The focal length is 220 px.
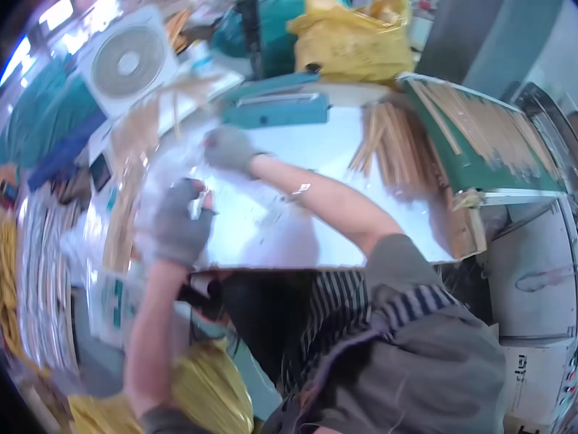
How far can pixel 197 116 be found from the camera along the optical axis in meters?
0.534

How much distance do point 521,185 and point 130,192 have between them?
3.272 ft

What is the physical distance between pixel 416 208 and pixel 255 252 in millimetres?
393

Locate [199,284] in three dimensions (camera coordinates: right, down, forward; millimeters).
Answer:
(-301, 222, 671)

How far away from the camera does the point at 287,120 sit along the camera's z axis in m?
0.585

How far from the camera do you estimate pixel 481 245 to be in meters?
0.341

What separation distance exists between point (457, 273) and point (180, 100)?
1263 millimetres

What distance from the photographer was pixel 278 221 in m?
0.498

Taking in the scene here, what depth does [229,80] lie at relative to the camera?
54.9 centimetres

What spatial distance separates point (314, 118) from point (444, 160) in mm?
361

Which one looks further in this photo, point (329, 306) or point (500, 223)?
point (500, 223)

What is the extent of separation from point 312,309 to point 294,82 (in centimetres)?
55.3

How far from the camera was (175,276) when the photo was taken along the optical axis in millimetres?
226

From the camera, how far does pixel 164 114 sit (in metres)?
0.516

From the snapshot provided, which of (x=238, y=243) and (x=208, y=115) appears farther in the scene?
(x=208, y=115)

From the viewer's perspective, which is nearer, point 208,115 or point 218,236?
point 218,236

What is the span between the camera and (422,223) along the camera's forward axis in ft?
1.521

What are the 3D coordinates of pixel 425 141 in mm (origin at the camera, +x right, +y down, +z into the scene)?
(381, -220, 517)

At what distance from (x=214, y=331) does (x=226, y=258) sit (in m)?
0.541

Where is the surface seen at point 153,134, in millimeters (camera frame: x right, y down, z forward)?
(-371, -221, 486)

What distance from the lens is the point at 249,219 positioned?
50.6cm
